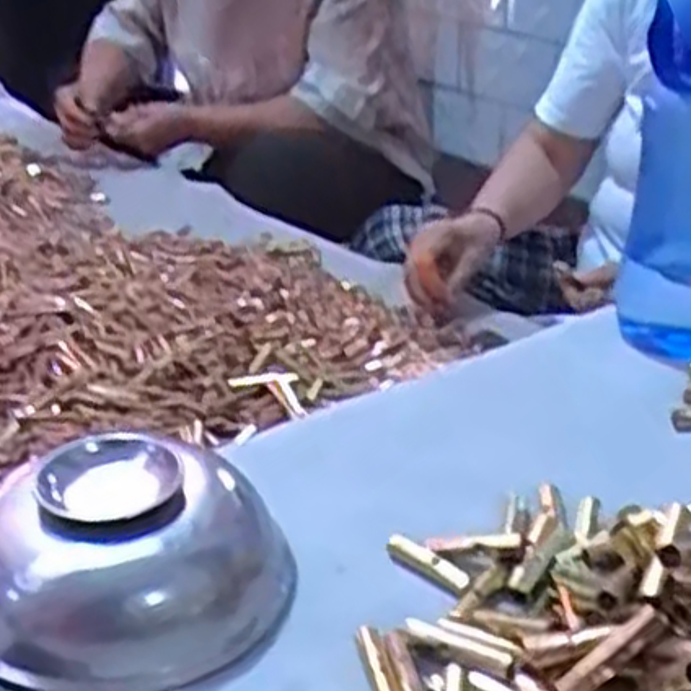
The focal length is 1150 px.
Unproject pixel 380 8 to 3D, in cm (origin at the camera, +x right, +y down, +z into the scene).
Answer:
(6.0, -58.2, 204.5)

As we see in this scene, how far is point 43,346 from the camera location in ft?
3.272

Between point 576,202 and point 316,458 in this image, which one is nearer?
point 316,458

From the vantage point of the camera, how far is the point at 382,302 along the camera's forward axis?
1.233 metres

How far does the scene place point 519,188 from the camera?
1455mm

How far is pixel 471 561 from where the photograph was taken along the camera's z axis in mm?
487

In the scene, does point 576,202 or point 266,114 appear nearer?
point 576,202

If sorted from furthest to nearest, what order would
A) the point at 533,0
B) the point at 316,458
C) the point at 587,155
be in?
the point at 533,0, the point at 587,155, the point at 316,458

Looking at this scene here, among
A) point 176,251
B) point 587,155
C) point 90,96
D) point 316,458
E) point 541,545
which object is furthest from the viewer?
point 90,96

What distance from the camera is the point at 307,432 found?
58.7 centimetres

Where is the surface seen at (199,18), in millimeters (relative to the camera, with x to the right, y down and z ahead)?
(-272, -605, 2175)

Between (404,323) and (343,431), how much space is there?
604mm

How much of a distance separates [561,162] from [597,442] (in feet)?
3.054

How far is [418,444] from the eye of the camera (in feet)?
1.870

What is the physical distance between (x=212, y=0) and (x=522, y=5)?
710 millimetres

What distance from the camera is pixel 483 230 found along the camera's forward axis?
1250mm

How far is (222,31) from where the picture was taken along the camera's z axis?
6.846 feet

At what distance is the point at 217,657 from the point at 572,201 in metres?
1.157

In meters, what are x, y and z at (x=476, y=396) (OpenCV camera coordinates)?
(0.068, 0.027, 0.601)

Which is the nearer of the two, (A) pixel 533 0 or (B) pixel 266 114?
(B) pixel 266 114

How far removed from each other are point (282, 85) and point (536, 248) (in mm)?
616

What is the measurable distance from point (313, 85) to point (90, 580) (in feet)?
4.937

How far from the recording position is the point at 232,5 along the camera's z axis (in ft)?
6.621
